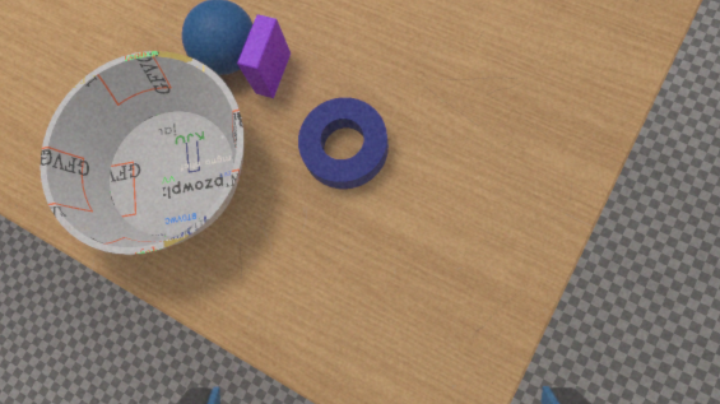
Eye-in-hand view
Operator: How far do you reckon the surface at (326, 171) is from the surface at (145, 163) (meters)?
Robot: 0.147 m
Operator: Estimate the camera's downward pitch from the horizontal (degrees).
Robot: 74°
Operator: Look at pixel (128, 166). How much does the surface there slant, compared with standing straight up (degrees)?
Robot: 90°
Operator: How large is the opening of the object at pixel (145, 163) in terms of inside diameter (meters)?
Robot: 0.139 m
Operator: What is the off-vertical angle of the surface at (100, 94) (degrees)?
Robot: 18°
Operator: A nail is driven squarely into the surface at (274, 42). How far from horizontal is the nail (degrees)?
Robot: 1°
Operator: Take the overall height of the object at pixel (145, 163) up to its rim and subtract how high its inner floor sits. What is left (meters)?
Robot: 0.054 m
